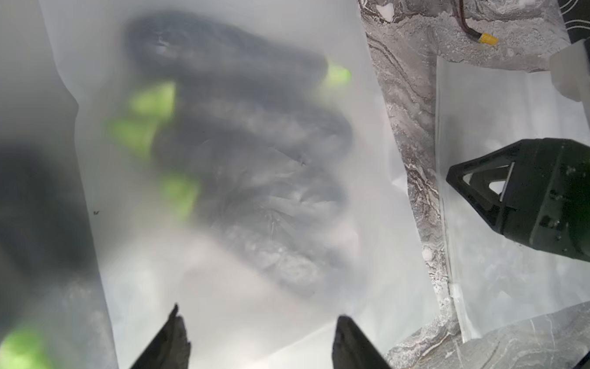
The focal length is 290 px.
The camera's distance to point [587, 99] comes out to 0.224 metres.
The camera's distance to point [161, 12] comes out to 0.190 metres.
The image puts point [508, 9] at a depth of 0.364 metres.
The camera's distance to point [433, 168] comes out to 0.296 metres.
Point [425, 301] appears at a camera distance of 0.283 metres.
Measured from the camera, point [412, 15] is 0.297 metres away.
The camera's distance to point [406, 256] comes out to 0.276 metres.
